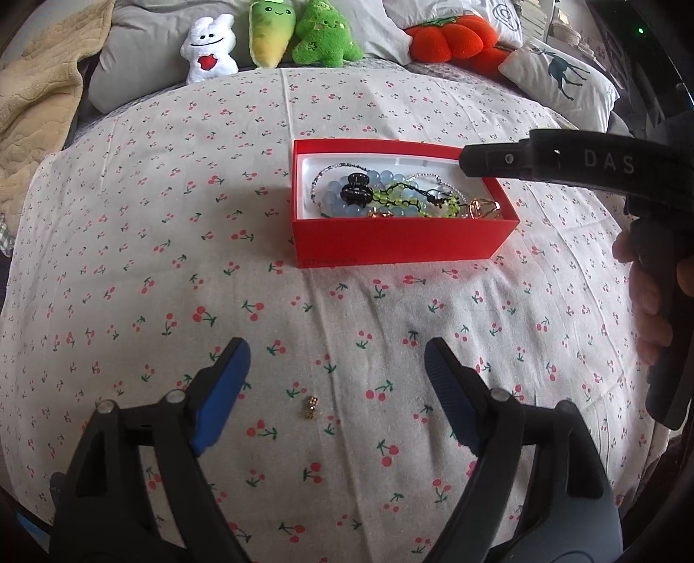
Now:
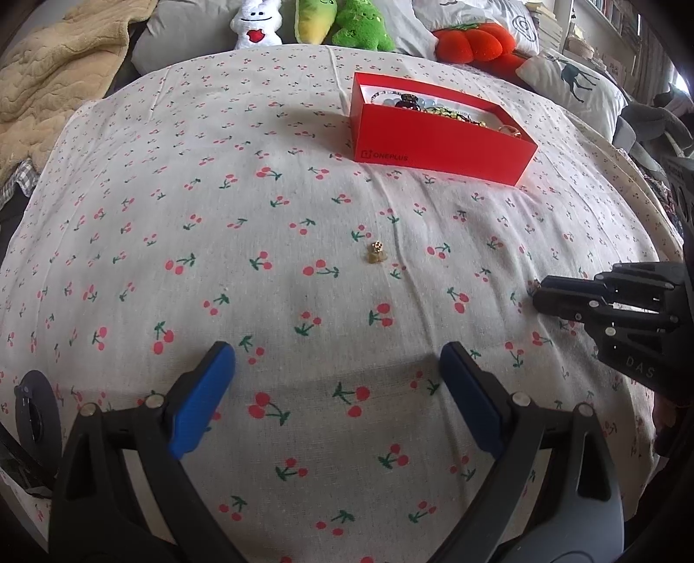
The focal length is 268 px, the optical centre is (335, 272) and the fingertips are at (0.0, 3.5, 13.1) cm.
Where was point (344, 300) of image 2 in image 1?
[282, 462]
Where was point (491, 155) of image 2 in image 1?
[460, 239]
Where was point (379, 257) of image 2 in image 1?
[314, 415]
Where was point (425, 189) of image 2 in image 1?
[373, 307]
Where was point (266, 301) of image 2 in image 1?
[220, 459]
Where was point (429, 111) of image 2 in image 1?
[381, 202]
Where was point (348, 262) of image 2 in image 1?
[284, 422]
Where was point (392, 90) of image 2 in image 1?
[341, 158]
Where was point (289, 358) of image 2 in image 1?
[244, 503]
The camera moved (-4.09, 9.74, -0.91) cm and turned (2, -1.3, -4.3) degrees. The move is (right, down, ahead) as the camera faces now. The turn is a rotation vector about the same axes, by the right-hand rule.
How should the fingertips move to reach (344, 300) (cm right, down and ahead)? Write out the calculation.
Same point in image 1: (282, 462)
Lens distortion: too large to triangulate
Depth ~ 13.0 cm
Right of the camera = (x - centre x) * depth / focal length = (344 - 335) * 13.0 / 268 = 0.4 cm
Down from the camera = (y - centre y) * depth / focal length = (300 - 272) * 13.0 / 268 = 1.4 cm
From the fingertips = (right, down, depth) - fingertips = (0.4, 1.4, 13.0) - (0.0, 3.5, 13.1) = (0.4, -2.1, -0.1) cm
Between the fingers? no
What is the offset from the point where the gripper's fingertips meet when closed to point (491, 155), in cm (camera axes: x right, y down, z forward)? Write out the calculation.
Same point in image 1: (460, 239)
Lens distortion: too large to triangulate
Depth ~ 19.7 cm
Right of the camera ~ 14.2 cm
Down from the camera ~ -10.7 cm
From the fingertips = (right, down, depth) - fingertips = (14.2, -10.7, 19.7) - (0.0, 3.5, 13.1) = (14.2, -14.2, 6.6) cm
Between the fingers? no
